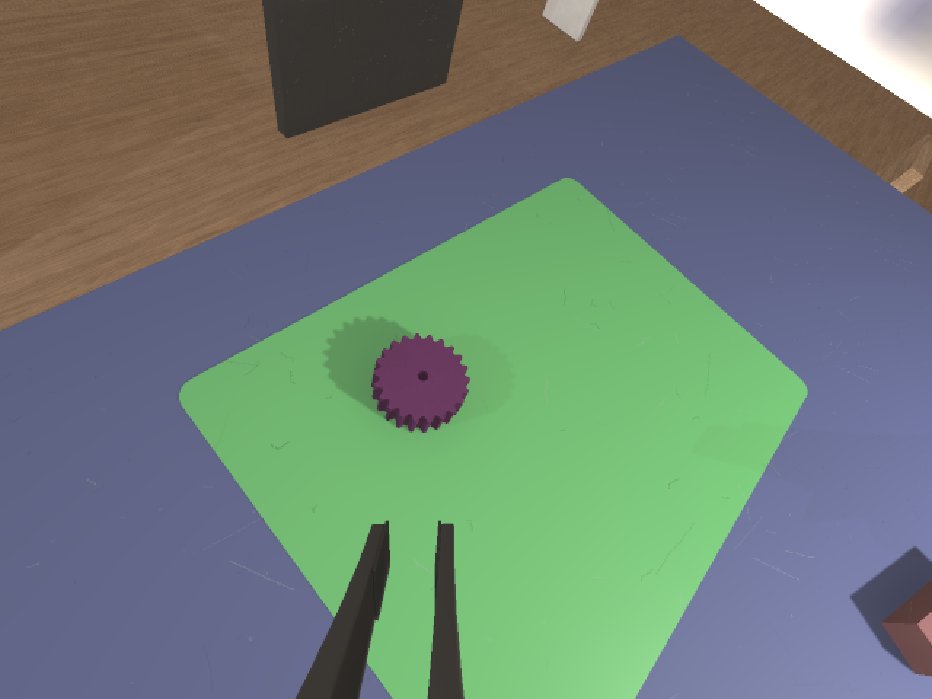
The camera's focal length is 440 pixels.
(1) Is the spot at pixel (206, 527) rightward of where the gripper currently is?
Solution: no
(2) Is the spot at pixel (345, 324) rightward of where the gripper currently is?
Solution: no
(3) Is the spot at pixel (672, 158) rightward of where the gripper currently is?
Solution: yes
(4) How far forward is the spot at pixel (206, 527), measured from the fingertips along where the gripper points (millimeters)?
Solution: roughly 63 mm
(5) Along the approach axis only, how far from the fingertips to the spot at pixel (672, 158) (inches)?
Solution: roughly 14.1 in
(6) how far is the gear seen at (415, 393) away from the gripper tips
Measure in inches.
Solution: roughly 4.4 in
